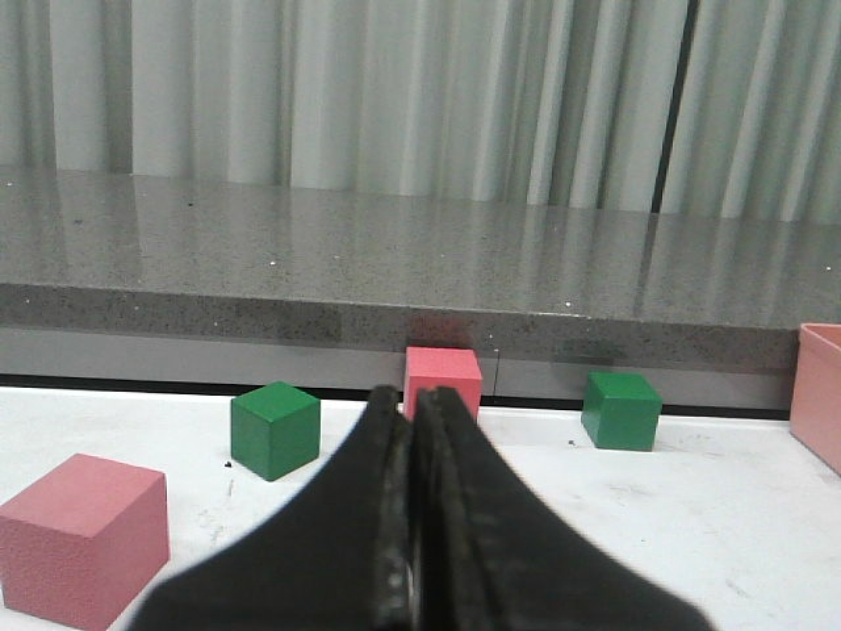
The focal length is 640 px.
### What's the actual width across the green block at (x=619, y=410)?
~0.064 metres

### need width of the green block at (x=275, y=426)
~0.063 metres

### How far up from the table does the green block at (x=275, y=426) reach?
~0.049 metres

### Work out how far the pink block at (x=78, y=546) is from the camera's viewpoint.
~0.316 metres

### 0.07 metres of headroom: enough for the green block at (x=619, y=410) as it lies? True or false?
True

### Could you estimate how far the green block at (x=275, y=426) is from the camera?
~0.455 metres

